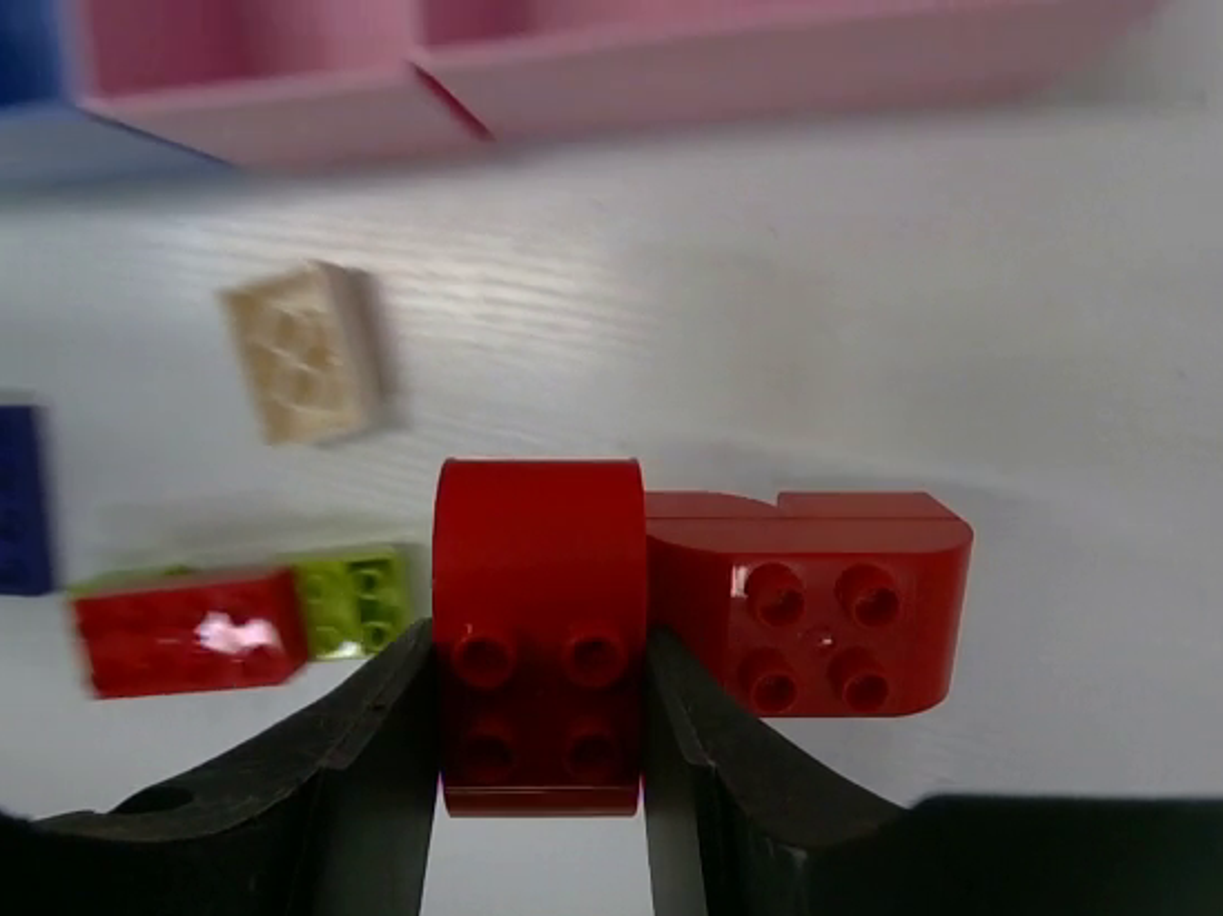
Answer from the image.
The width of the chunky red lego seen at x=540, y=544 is 3.1cm.
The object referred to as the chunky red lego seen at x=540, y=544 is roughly 5.4cm long.
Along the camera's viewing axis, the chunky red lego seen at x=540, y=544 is 12.8cm out.
